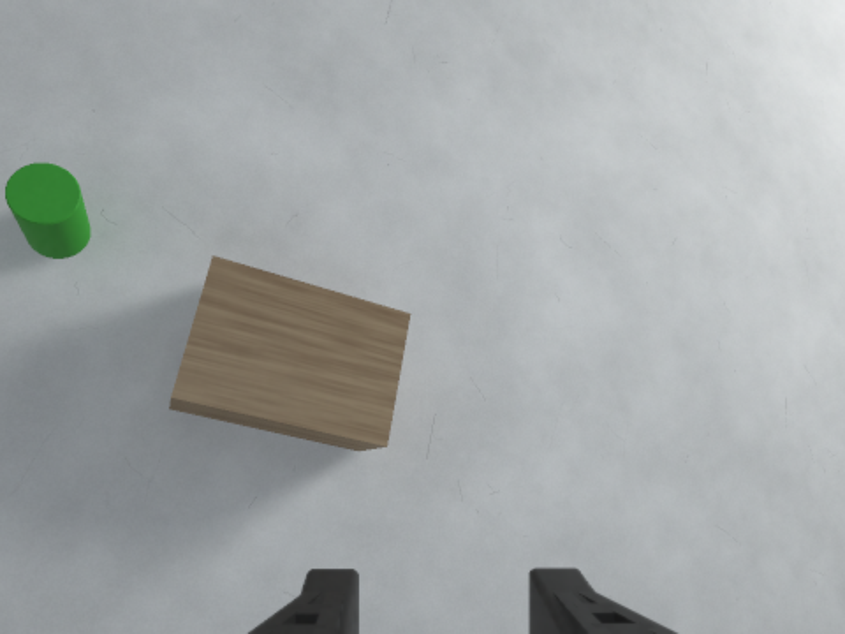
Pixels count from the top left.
To line up with the cylinder at 50,210, the gripper must shift left.
The approach depth from the fingertips to the cylinder at 50,210 is about 7.8 centimeters.
In this image, the block at 291,358 sits on the gripper's left.
